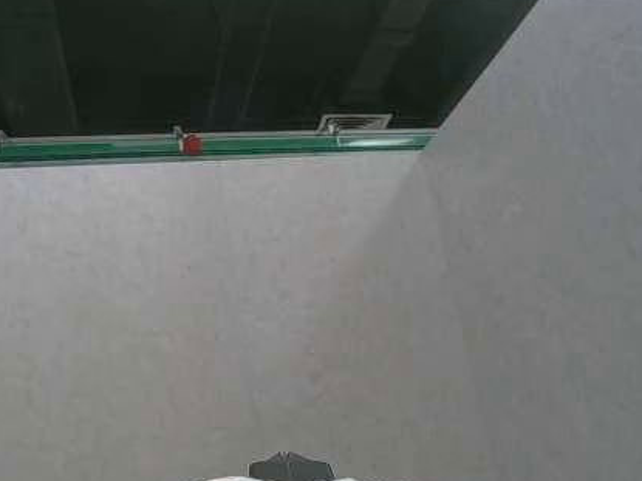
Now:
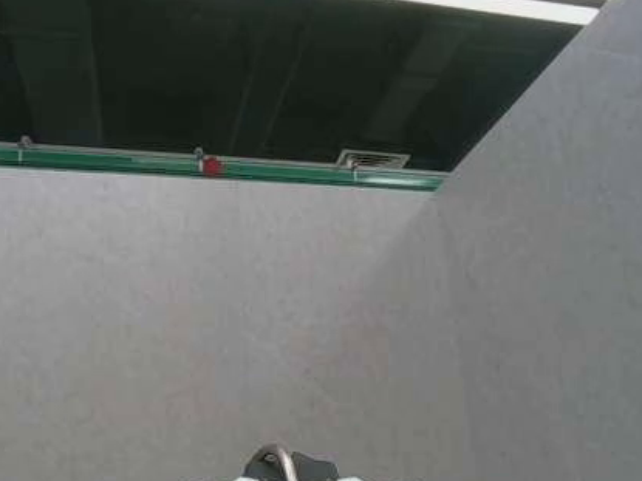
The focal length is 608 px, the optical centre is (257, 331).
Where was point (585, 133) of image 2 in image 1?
[572, 81]
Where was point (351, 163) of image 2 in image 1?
[333, 128]
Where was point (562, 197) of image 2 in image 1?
[552, 149]
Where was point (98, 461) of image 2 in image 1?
[105, 458]
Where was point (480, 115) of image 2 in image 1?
[460, 66]
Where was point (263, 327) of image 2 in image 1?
[259, 307]
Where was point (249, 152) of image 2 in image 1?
[229, 125]
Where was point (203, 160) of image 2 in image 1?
[183, 138]
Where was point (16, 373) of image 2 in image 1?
[13, 377]
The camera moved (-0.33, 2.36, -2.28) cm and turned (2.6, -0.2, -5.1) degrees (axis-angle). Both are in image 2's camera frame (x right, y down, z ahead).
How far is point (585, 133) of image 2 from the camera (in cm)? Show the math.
Same point in image 1: (572, 81)
Lens distortion: small
With the camera's turn undone = (572, 81) rotated by (-2.6, 0.2, 5.1) degrees = (589, 141)
Parallax in y = 141 - 133 = 8 px, too small to triangulate
Estimated depth ≈ 127.2 cm
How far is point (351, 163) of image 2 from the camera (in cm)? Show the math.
Same point in image 1: (333, 128)
Lens distortion: small
With the camera's turn undone = (333, 128) rotated by (-2.6, 0.2, 5.1) degrees = (350, 166)
Parallax in y = 166 - 163 = 3 px, too small to triangulate
Estimated depth ≈ 403.8 cm
